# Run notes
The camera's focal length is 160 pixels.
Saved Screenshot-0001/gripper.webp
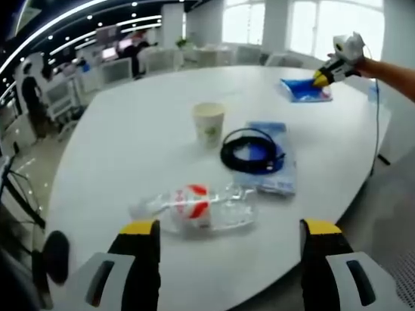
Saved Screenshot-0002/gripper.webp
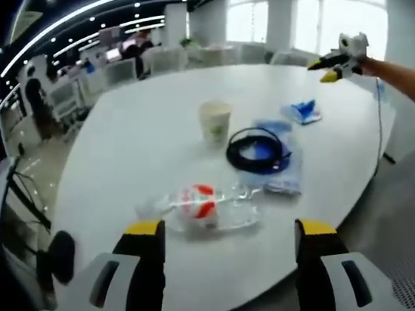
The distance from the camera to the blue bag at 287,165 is 29.4 centimetres.
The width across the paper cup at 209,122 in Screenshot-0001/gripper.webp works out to 5.8 centimetres.
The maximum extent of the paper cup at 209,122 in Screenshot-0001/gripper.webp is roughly 9.5 centimetres.
